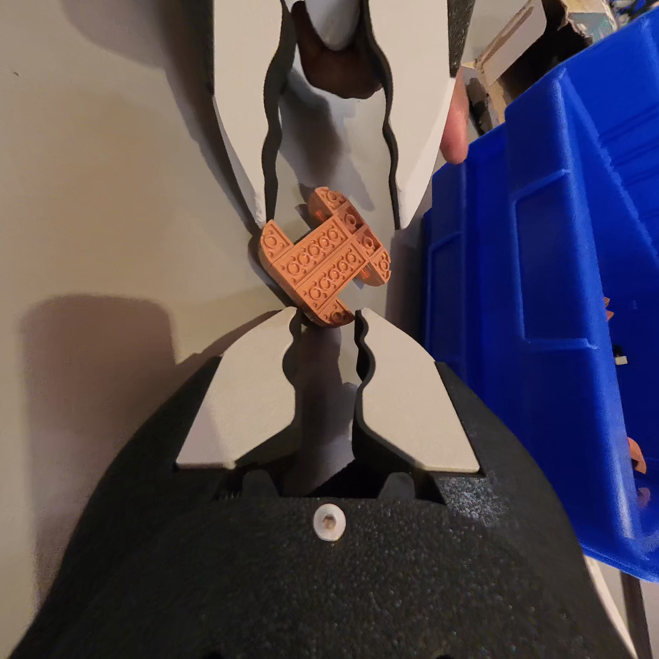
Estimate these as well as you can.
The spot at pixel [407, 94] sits 10.6 cm from the camera.
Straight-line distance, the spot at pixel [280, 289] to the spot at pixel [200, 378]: 7.8 cm.
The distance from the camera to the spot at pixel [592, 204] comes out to 19.7 cm.
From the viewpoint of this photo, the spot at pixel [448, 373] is 9.0 cm away.
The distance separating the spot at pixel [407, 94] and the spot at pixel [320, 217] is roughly 6.8 cm.
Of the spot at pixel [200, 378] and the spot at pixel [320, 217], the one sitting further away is the spot at pixel [320, 217].
